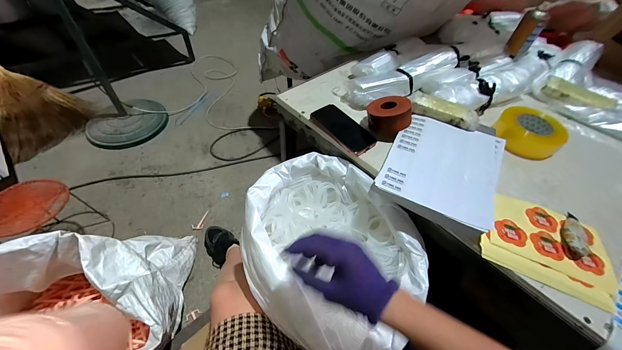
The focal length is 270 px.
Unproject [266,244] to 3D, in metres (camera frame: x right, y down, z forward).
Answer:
(-0.080, 0.125, 0.480)

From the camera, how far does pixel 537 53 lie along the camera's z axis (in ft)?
2.76

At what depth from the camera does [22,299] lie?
2.289 feet

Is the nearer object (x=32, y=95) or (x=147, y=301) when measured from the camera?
(x=147, y=301)

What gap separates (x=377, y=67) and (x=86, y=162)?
1392 mm

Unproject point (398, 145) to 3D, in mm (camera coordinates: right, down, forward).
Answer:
(187, -63, 567)

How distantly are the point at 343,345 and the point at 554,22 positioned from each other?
201.1 centimetres

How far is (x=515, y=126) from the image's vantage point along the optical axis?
2.076ft

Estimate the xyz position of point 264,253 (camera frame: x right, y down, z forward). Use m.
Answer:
(-0.083, 0.139, 0.469)

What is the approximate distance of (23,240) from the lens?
535 mm

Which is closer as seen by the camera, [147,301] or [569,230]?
[569,230]

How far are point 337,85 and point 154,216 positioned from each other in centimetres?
93.0

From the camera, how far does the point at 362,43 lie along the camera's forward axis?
90.3cm

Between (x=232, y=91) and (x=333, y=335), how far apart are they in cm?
160.5

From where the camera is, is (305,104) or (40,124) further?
(40,124)

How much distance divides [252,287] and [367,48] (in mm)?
830

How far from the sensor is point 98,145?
1.33m

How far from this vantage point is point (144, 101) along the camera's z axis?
1492 millimetres

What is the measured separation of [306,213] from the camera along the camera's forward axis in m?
0.60

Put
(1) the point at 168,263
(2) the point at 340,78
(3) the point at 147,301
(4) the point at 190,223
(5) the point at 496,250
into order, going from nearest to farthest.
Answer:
(5) the point at 496,250 < (3) the point at 147,301 < (2) the point at 340,78 < (1) the point at 168,263 < (4) the point at 190,223

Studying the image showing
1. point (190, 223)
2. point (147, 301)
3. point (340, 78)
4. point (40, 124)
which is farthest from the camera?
point (40, 124)

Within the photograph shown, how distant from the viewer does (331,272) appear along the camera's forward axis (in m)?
0.32

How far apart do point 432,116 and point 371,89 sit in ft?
0.53
